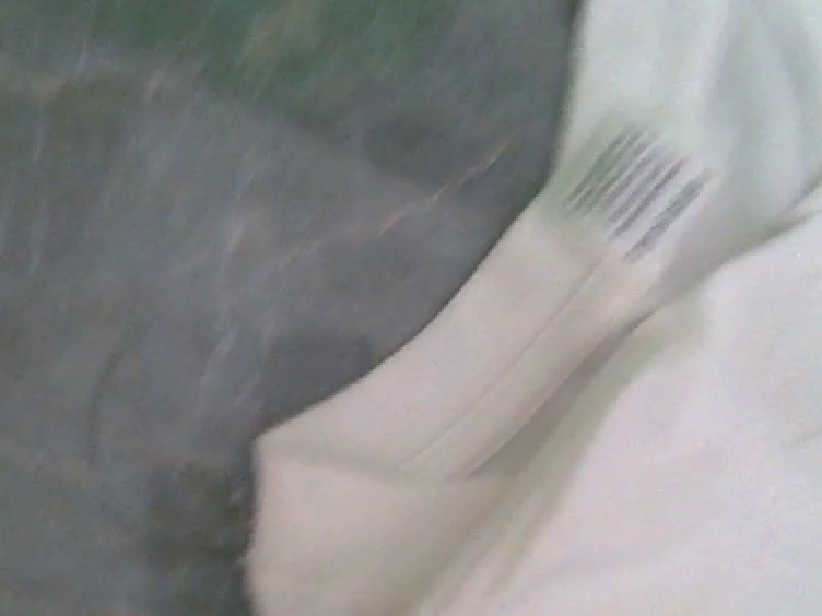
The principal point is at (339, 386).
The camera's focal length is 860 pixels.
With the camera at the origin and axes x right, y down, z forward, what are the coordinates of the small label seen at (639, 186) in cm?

(6.3, -4.2, 18.1)

